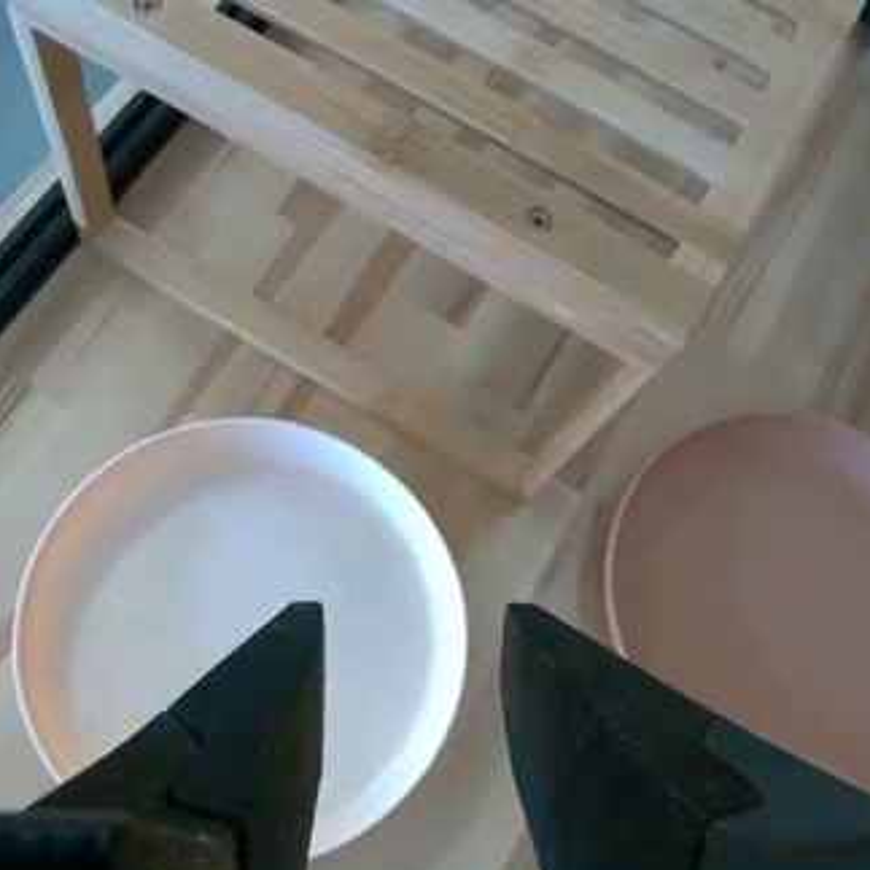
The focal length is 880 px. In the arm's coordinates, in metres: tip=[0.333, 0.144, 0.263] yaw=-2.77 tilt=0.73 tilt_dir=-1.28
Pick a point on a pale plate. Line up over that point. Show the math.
Pale plate: pixel (241, 515)
Spot straight below the gripper: (325, 779)
Error right in the image ≈ -0.039 m
Error up in the image ≈ 0.114 m
Image right, in the arm's axes = (cos(yaw), sin(yaw)) = (cos(-2.77), sin(-2.77)) = (-0.932, -0.363)
Image up, in the arm's axes = (-sin(yaw), cos(yaw)) = (0.363, -0.932)
Move = error right × image right + error up × image up = -0.039 × (-0.932, -0.363) + 0.114 × (0.363, -0.932) = (0.078, -0.092) m
New position = tip + move = (0.333, 0.144) + (0.078, -0.092) = (0.411, 0.052) m
Length of the move = √(0.078² + (-0.092)²) = 0.121 m
Lined up already (within 0.02 m)? 0.121 ≥ 0.02, so no
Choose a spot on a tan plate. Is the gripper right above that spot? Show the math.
Tan plate: pixel (798, 575)
Spot straight below the gripper: (325, 779)
Error right in the image ≈ 0.224 m
Error up in the image ≈ 0.092 m
Image right, in the arm's axes = (cos(yaw), sin(yaw)) = (cos(-2.77), sin(-2.77)) = (-0.932, -0.363)
Image up, in the arm's axes = (-sin(yaw), cos(yaw)) = (0.363, -0.932)
Move = error right × image right + error up × image up = 0.224 × (-0.932, -0.363) + 0.092 × (0.363, -0.932) = (-0.175, -0.167) m
New position = tip + move = (0.333, 0.144) + (-0.175, -0.167) = (0.158, -0.023) m
Length of the move = √((-0.175)² + (-0.167)²) = 0.242 m
Lined up (within 0.02 m)? 0.242 ≥ 0.02, so no
